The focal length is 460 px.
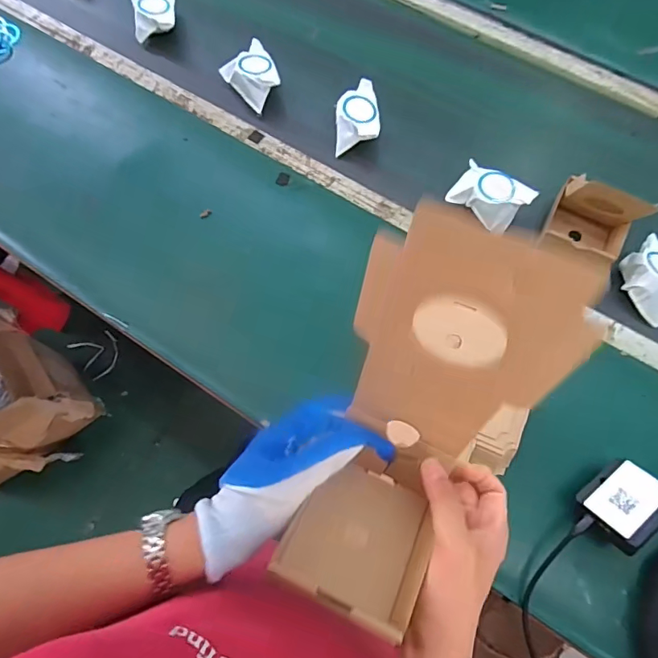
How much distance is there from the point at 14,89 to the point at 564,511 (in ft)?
3.445

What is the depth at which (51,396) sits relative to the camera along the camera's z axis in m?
1.127

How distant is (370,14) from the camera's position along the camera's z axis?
34.06 inches

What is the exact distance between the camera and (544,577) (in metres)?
0.501

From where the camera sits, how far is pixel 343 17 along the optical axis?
85.9cm

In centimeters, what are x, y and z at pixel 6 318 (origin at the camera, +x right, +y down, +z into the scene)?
(-78.6, -2.5, 112.9)

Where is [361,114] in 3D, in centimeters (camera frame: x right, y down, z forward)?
(5.1, -33.7, 72.8)

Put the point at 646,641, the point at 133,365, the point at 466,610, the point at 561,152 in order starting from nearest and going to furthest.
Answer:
1. the point at 466,610
2. the point at 646,641
3. the point at 561,152
4. the point at 133,365

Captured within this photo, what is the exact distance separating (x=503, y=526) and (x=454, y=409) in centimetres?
10.6

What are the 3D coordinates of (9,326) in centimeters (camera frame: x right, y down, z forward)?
(-77.9, -0.7, 112.7)

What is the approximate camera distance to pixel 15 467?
1.150m

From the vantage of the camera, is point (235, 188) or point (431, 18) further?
point (431, 18)

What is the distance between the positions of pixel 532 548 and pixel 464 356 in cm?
39.4

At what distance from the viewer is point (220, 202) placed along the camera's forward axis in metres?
0.705

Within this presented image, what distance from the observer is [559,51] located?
2.787ft

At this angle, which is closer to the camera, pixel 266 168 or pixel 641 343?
pixel 641 343

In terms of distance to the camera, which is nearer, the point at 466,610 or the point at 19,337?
the point at 466,610

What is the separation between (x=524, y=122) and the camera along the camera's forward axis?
839 millimetres

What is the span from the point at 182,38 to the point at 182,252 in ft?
1.539

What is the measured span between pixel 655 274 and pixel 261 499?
0.609 metres

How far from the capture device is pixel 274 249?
69.7 cm

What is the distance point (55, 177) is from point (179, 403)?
31.03 inches

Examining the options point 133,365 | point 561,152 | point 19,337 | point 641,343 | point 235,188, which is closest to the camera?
point 641,343
